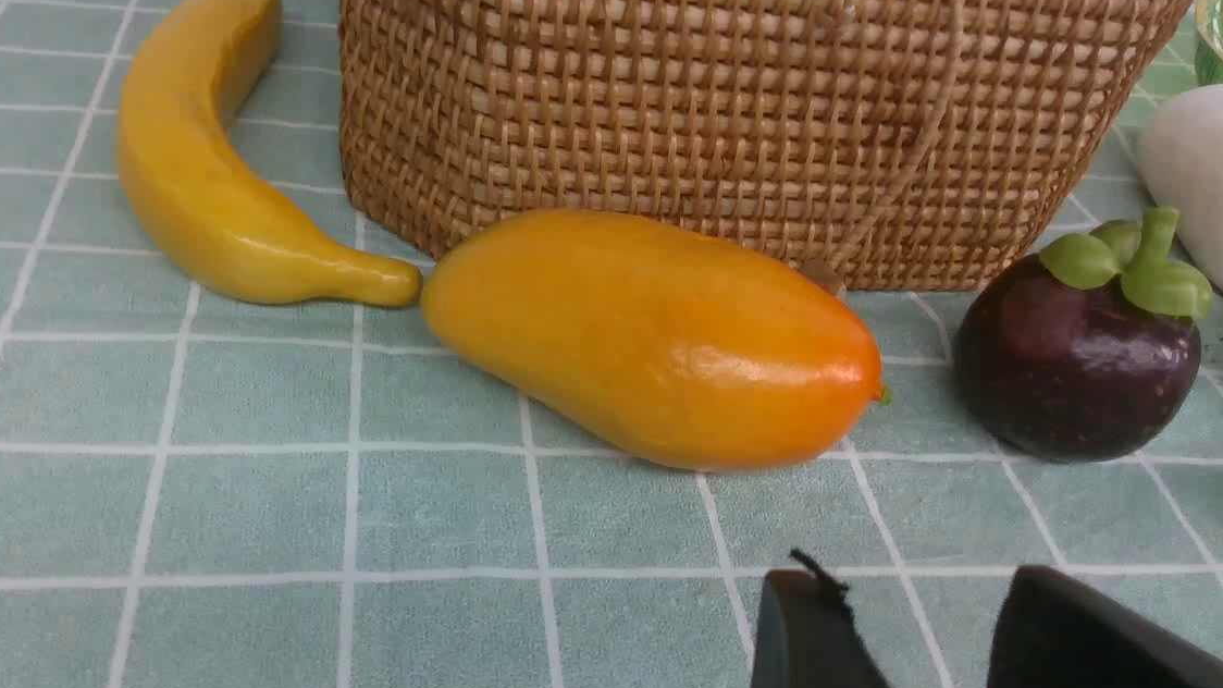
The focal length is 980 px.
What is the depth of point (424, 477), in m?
0.263
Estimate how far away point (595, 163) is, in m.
0.276
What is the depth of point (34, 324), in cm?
28.2
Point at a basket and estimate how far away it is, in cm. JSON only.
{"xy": [702, 119], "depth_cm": 26.9}
